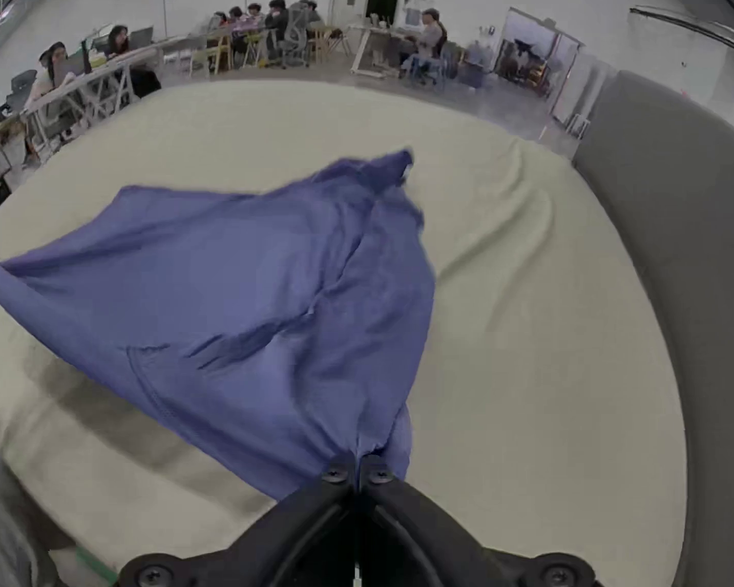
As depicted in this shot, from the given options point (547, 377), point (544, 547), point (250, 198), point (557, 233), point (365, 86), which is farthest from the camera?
point (365, 86)

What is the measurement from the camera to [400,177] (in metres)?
0.500

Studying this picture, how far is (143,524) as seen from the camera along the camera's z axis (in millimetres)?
145

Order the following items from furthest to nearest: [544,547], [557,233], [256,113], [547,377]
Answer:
[256,113] > [557,233] > [547,377] > [544,547]

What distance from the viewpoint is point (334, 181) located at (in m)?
0.439

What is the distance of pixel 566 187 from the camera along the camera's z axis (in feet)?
2.342

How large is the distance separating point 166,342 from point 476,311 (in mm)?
337

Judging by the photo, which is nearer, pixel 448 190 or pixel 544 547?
pixel 544 547

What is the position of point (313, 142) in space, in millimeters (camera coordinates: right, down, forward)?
(-112, -331, 578)

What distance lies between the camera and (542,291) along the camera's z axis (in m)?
0.396

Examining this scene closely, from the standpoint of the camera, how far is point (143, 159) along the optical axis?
50.5cm

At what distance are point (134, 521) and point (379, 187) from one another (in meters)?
0.531

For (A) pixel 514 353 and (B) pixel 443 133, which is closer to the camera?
(A) pixel 514 353

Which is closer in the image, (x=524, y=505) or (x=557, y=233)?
(x=524, y=505)

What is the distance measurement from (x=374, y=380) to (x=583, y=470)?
0.287m

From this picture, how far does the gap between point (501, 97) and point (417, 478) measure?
6.471 metres

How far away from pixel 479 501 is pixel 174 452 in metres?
0.287

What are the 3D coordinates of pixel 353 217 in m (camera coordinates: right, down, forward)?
(-0.017, -0.096, 0.363)

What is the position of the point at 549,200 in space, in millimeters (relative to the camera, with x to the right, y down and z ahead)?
(446, -240, 610)

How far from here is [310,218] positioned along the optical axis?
1.207 ft

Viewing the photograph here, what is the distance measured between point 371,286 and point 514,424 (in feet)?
0.685

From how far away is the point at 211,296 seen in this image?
23.3 cm

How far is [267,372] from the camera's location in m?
0.183
